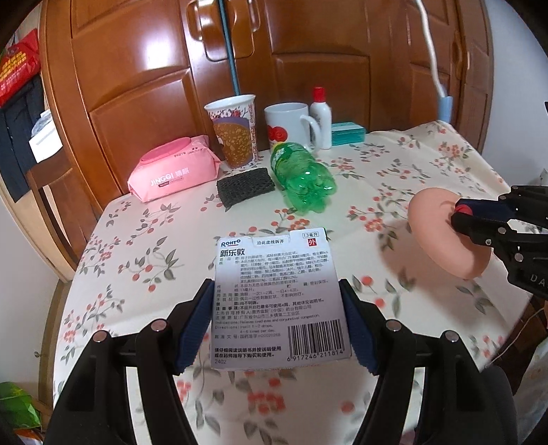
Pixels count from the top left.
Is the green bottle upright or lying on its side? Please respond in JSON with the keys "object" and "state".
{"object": "green bottle", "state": "lying on its side"}
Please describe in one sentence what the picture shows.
Black gripper fingers are positioned around a white package with printed text above a floral-patterned tabletop, on which a pink pouch, a patterned cup, a mug, and bottles are arranged in front of wooden furniture.
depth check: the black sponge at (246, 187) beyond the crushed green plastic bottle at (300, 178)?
Yes
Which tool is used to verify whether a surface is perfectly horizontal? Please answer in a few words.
A spirit level
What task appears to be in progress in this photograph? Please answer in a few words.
Gripping a white printed package
